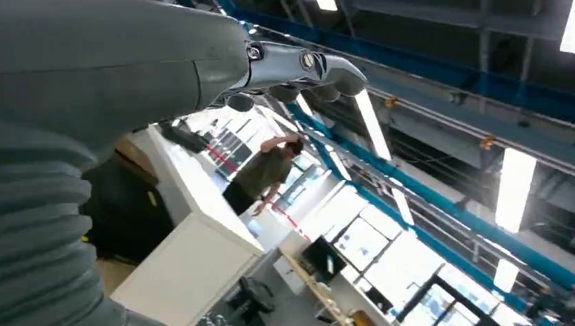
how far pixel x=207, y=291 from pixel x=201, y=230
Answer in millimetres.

155mm

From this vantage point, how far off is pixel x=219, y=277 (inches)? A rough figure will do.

23in

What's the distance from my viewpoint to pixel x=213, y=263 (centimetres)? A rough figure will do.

57cm

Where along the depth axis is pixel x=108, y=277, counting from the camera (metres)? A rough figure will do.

0.60m

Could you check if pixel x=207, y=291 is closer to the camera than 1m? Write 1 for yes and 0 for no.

1

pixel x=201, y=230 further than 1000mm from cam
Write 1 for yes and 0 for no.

0

